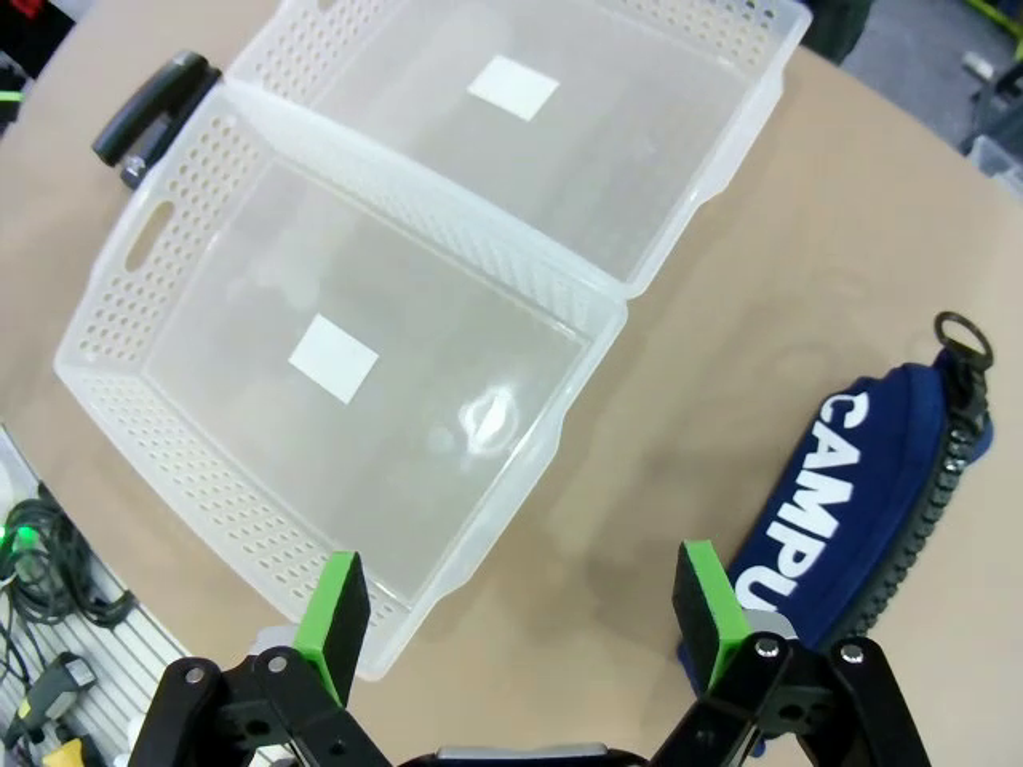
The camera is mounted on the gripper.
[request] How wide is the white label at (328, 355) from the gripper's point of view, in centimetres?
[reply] The estimated width of the white label at (328, 355) is 3.5 centimetres.
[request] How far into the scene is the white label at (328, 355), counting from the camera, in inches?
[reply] In camera coordinates, the white label at (328, 355) has a depth of 13.4 inches.
